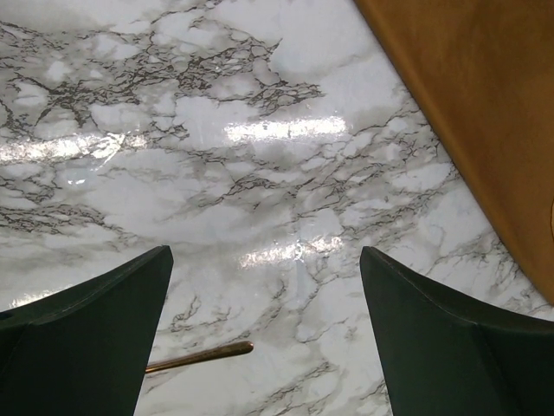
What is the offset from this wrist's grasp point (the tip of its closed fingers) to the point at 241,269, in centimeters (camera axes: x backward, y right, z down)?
(-14.7, -2.6, 3.1)

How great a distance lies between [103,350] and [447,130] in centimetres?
35.8

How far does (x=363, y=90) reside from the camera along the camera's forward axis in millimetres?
310

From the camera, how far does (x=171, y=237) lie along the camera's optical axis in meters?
0.27

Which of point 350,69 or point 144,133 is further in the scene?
point 350,69

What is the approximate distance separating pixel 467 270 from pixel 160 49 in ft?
1.26

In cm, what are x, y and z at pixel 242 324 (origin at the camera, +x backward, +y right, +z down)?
(-30.4, -3.3, 10.1)

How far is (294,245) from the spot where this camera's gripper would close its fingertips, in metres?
0.16

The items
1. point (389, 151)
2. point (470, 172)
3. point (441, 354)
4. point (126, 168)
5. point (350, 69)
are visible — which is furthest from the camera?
point (470, 172)

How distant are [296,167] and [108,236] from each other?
0.16 meters

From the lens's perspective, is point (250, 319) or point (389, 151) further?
point (389, 151)

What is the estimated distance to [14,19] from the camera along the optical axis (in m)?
0.22

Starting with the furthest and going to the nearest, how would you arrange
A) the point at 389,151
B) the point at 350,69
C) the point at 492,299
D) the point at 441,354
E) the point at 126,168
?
the point at 492,299 > the point at 389,151 > the point at 350,69 > the point at 126,168 > the point at 441,354

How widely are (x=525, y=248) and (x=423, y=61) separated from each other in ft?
0.87

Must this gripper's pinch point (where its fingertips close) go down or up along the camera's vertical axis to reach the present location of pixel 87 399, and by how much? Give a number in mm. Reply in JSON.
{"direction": "down", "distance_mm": 29}

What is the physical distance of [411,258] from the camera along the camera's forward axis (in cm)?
35.7

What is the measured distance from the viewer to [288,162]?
29.6 centimetres

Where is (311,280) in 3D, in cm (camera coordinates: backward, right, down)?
(-32.1, 3.0, 6.4)

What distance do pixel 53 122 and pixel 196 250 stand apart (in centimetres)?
13.8

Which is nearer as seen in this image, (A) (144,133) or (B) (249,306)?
(A) (144,133)

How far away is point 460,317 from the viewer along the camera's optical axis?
0.239 feet

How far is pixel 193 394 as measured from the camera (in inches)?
11.75

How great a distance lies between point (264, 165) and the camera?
0.29 m

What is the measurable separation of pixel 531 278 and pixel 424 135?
9.94 inches

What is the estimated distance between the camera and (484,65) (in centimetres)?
35.0

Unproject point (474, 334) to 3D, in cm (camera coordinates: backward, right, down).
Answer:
(-6.4, 3.7, 2.3)

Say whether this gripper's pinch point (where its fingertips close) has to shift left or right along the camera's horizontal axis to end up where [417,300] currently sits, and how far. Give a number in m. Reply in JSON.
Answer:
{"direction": "right", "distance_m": 0.043}
